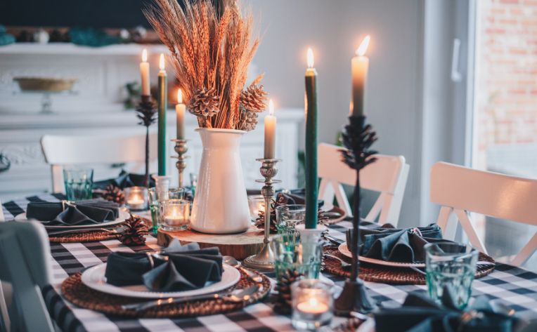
What's the z-distance of the folded cloth napkin at (166, 268) from the camera in meters? No need to be exact. Leave out the unit. 1.7
What's the z-distance of the white dinner plate at (143, 292) from the camera in meters? No need to be exact. Leave out the unit. 1.6
What's the z-distance of the woven rattan charger at (163, 310) from the camera in meters? No need to be exact. Leave out the unit. 1.6
What's the z-distance of pixel (393, 279) from the camera in meters? No need to be exact. Leave out the unit. 1.7
What's the z-distance of the black metal candlestick at (356, 161) from the camera in meters? No need to be exact. Leave out the unit. 1.6
What's the z-distance of the green taper candle at (311, 144) from the camera in meters? No need to be exact. Leave out the unit. 1.7
Report the depth value at the brass candlestick holder at (268, 194). Answer in meters. No need to be exact. Leave out the unit. 1.8
Depth reading at pixel (310, 246) in meters? No need to be exact. Leave out the unit. 1.6
